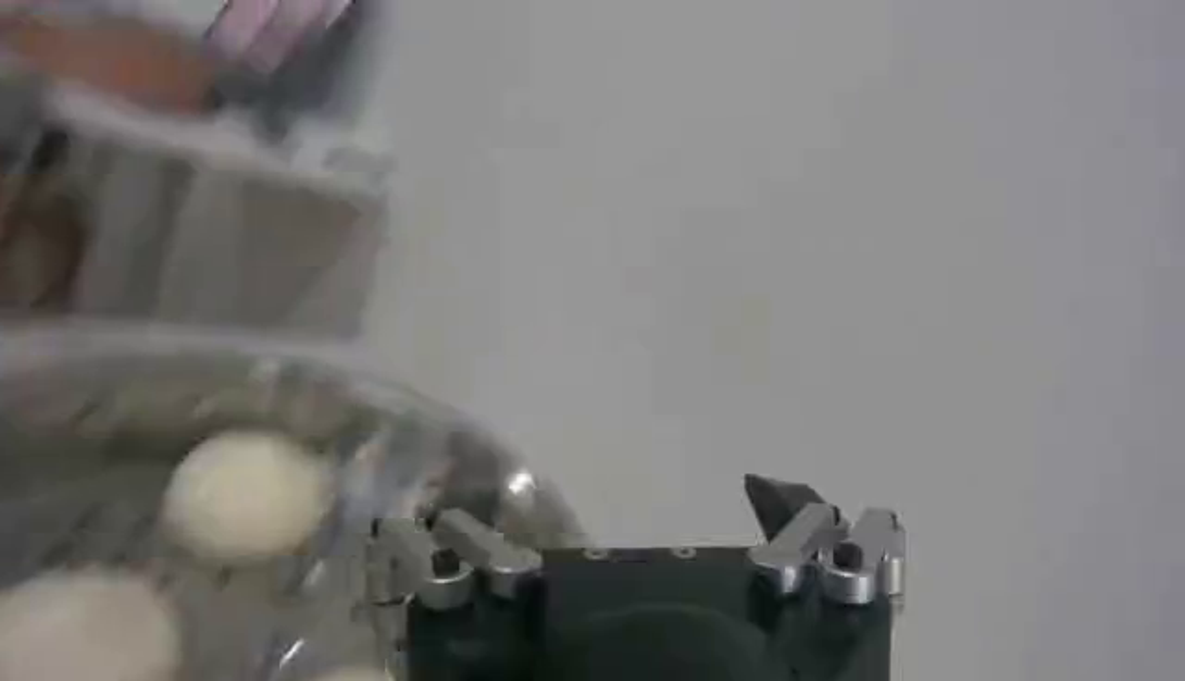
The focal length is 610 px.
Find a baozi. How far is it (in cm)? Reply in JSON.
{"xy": [247, 496], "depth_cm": 30.3}
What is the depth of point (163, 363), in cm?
30.8
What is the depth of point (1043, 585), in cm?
34.5
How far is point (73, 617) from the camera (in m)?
0.213
